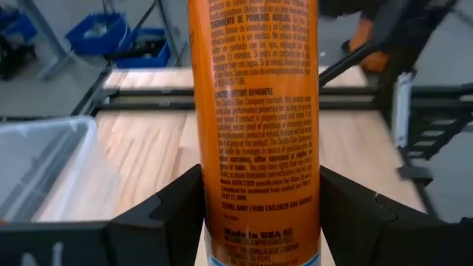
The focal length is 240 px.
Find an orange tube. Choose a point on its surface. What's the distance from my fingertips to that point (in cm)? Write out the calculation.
Where the fingertips would meet: pixel (260, 177), depth ≈ 11.0 cm
Orange tube: pixel (253, 35), depth ≈ 7.1 cm
Forward = object depth - fingertip depth = 7.1 - 11.0 = -3.9 cm
Right of the fingertips ≈ -0.6 cm
Down from the fingertips ≈ -4.9 cm
Distance = √(forward² + right² + down²) = √((-3.9)² + (-0.6)² + (-4.9)²) = 6.3 cm
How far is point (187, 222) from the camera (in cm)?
7.4
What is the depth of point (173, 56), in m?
2.262
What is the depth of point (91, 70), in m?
2.381
